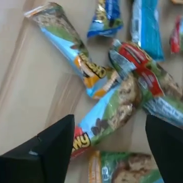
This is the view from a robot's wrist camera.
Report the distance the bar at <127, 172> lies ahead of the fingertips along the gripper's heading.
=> Around 1.2 cm
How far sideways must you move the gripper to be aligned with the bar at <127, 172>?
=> Right 1.7 cm
